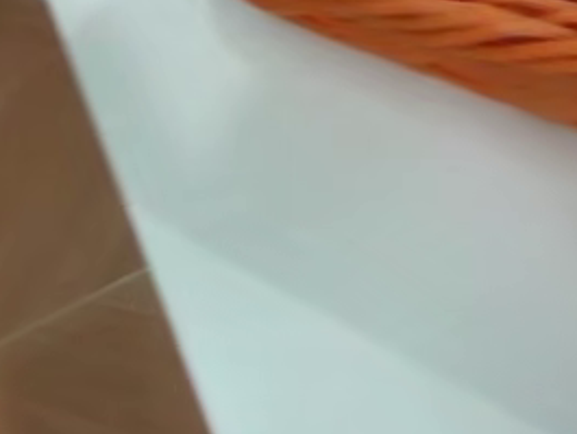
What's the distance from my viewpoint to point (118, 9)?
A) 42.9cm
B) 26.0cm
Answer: A
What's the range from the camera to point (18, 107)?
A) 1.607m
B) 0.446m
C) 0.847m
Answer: A
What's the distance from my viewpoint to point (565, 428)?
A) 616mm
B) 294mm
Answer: B
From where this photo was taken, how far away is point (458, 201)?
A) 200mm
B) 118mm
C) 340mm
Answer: C
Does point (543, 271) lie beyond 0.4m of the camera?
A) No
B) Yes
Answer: A
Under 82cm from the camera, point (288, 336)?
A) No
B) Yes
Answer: B
